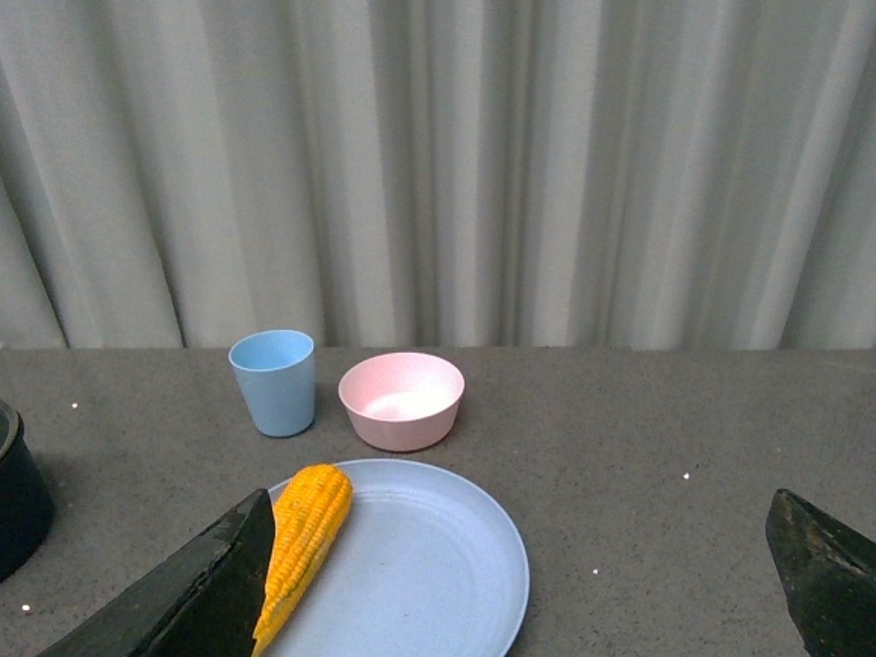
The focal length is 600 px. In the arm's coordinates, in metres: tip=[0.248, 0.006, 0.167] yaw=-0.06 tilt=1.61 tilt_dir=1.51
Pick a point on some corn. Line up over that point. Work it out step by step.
Corn: pixel (303, 535)
Spot straight below the gripper: below the picture
Offset right in the picture ≈ -0.119 m
Offset up in the picture ≈ 0.230 m
Picture right, in the arm's axes = (cos(yaw), sin(yaw)) = (cos(-0.06), sin(-0.06)) = (0.998, -0.060)
Picture up, in the arm's axes = (-sin(yaw), cos(yaw)) = (0.060, 0.998)
Move = offset right × picture right + offset up × picture up = -0.119 × (0.998, -0.060) + 0.230 × (0.060, 0.998) = (-0.105, 0.237) m
Target = tip + move = (0.248, 0.006) + (-0.105, 0.237) = (0.143, 0.243) m
Length of the move = √((-0.105)² + 0.237²) = 0.259 m
Lined up already (within 0.02 m)? 0.259 ≥ 0.02, so no
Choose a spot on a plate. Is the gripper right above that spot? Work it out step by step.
Plate: pixel (430, 606)
Spot straight below the gripper: below the picture
Offset right in the picture ≈ -0.032 m
Offset up in the picture ≈ 0.205 m
Picture right, in the arm's axes = (cos(yaw), sin(yaw)) = (cos(-0.06), sin(-0.06)) = (0.998, -0.060)
Picture up, in the arm's axes = (-sin(yaw), cos(yaw)) = (0.060, 0.998)
Move = offset right × picture right + offset up × picture up = -0.032 × (0.998, -0.060) + 0.205 × (0.060, 0.998) = (-0.020, 0.207) m
Target = tip + move = (0.248, 0.006) + (-0.020, 0.207) = (0.228, 0.213) m
Length of the move = √((-0.020)² + 0.207²) = 0.208 m
Lined up (within 0.02 m)? 0.208 ≥ 0.02, so no
